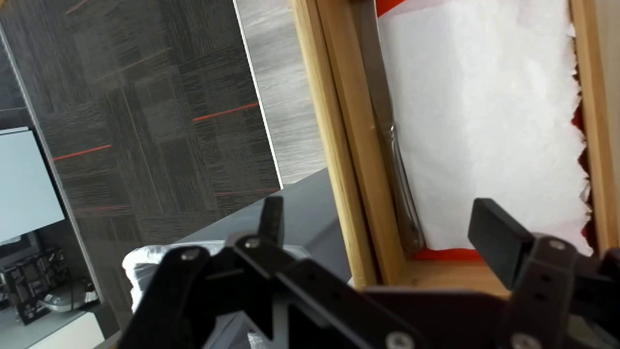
sensor-to-point x=66, y=210 distance	2.22 metres.
the box at x=595, y=121 camera range	0.23 metres.
the box at x=595, y=121 → the kitchen knife at x=380, y=92 length	0.15 metres.
